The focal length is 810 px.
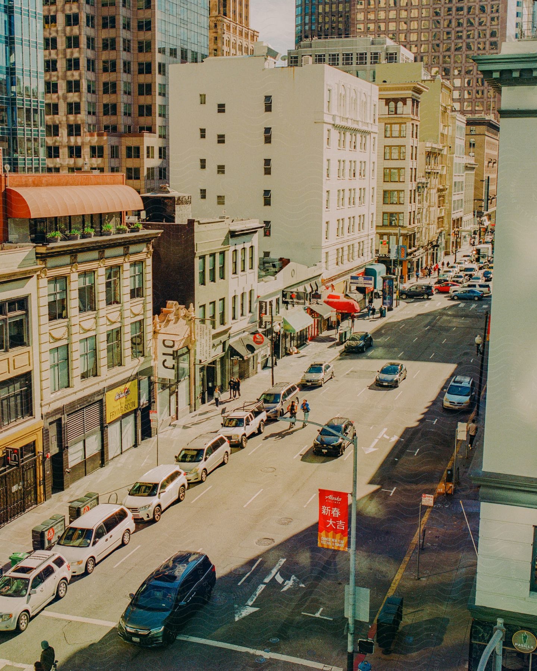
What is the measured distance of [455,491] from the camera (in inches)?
1358

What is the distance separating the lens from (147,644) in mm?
22016

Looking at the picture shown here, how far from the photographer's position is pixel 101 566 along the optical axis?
27.8 m

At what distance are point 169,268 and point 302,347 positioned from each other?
66.5 ft

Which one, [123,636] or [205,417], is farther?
[205,417]

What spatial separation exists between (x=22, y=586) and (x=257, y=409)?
70.6ft

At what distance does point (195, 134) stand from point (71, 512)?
47238mm

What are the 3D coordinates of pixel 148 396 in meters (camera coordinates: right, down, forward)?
(-6.25, 3.16, 41.97)

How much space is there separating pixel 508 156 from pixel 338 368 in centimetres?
3889

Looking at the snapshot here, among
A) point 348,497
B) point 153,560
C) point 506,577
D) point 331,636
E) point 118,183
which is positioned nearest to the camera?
point 506,577

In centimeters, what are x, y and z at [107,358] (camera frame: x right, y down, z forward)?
(-765, 109, 3838)

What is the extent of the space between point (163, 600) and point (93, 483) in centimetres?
1363

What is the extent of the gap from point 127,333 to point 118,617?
1797cm

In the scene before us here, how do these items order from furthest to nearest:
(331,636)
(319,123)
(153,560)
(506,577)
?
(319,123) > (153,560) > (331,636) > (506,577)

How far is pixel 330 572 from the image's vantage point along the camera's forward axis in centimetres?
2700

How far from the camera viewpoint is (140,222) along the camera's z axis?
42.8 m

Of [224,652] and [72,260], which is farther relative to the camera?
[72,260]

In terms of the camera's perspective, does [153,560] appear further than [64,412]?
No

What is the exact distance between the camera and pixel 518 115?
18.6 metres

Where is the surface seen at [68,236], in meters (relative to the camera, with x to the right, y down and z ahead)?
(-8.70, -4.31, 34.97)

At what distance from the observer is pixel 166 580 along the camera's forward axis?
2348 cm

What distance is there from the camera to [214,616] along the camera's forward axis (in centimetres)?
2400

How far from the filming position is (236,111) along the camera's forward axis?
226 ft
